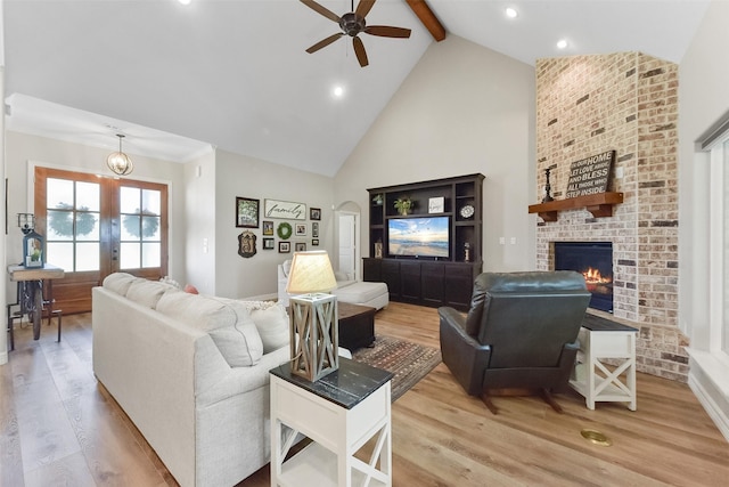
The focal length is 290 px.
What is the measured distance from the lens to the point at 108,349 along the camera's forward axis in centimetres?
225

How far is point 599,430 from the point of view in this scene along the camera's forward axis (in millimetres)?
1899

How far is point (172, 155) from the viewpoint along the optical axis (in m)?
5.50

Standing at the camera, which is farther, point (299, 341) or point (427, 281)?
point (427, 281)

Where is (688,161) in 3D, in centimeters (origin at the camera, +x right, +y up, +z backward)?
(271, 68, -244)

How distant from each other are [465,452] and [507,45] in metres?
5.00

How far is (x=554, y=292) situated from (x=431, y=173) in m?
4.09

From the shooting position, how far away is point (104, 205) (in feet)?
16.1

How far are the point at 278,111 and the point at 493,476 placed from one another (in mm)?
5374

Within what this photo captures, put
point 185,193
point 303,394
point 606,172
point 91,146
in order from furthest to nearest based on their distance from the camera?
point 185,193
point 91,146
point 606,172
point 303,394

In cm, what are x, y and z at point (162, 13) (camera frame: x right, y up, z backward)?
(-218, 248, -315)

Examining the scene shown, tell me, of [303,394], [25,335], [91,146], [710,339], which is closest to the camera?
[303,394]

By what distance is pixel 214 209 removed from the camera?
513 cm

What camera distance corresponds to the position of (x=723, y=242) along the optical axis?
2.24m

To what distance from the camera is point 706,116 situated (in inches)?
83.5

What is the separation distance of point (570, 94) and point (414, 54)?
9.80 ft

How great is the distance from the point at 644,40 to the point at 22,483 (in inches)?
203

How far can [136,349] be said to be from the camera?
6.03 ft

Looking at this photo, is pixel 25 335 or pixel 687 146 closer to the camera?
pixel 687 146

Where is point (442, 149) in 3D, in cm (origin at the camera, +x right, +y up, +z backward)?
(147, 176, -551)

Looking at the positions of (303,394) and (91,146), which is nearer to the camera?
(303,394)

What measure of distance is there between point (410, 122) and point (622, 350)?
507 cm

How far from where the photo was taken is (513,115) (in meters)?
4.68
